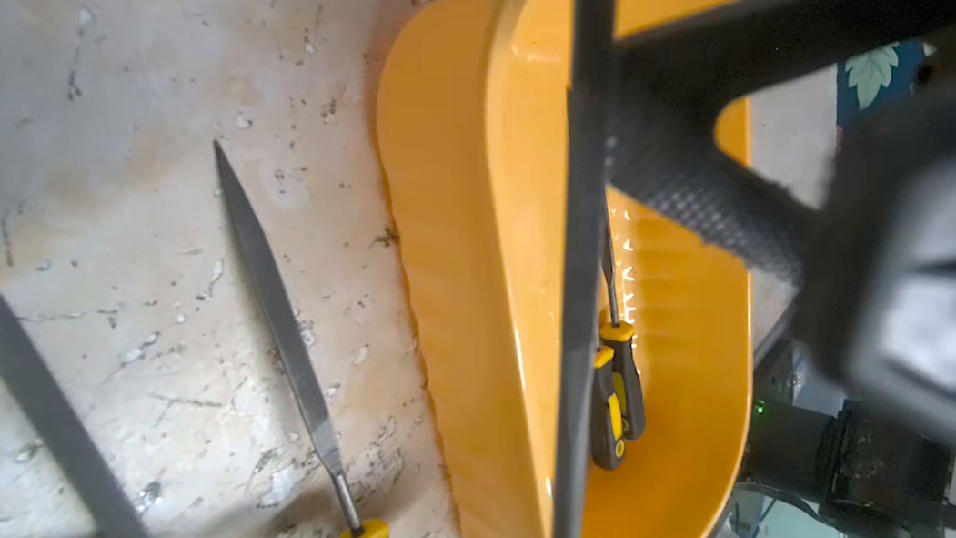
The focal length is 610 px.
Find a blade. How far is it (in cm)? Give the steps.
Pixel: (255, 248)
Edges: (215, 143), (338, 478)
Apparent size = sqrt((338 - 215)**2 + (478 - 143)**2) = 357 px
Physical size ~ 10.3 cm
Distance = focal length * physical size / apparent size = 610 * 10.3 / 357 = 17.6 cm
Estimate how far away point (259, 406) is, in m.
0.181
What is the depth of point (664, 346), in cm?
32.8
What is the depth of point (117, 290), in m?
0.149
